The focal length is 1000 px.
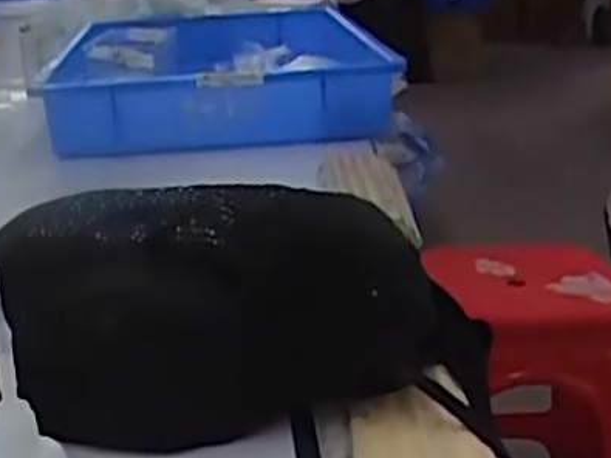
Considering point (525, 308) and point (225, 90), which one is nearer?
point (225, 90)

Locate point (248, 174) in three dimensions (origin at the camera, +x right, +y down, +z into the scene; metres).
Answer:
(-0.060, -0.058, 1.049)

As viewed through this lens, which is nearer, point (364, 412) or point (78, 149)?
point (364, 412)

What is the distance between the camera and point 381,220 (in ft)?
1.61

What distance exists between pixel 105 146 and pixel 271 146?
168 mm

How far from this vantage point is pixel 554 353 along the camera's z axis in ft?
4.59

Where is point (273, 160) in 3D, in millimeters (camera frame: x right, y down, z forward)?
(-33, -70, 1024)

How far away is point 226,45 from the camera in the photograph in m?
1.38

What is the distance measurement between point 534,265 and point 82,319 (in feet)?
3.94

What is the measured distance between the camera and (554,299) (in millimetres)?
1431

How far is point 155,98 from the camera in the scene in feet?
3.05

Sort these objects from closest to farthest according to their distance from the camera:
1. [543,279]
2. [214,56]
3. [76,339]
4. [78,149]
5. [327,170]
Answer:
1. [76,339]
2. [327,170]
3. [78,149]
4. [214,56]
5. [543,279]

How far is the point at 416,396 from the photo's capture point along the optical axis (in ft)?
1.60

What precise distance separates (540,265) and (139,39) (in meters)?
0.70

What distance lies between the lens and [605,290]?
4.665 ft

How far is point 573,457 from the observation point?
179.2cm

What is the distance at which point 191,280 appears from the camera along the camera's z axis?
1.499 ft

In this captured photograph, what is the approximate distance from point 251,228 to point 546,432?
142.0 centimetres

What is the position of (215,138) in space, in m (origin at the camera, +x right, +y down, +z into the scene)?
(-0.091, -0.091, 1.008)

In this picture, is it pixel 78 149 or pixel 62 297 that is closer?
pixel 62 297

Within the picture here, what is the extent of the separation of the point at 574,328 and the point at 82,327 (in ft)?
3.51

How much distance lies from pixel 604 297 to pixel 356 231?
1.01m

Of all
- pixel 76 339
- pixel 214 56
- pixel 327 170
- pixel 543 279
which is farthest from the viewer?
pixel 543 279
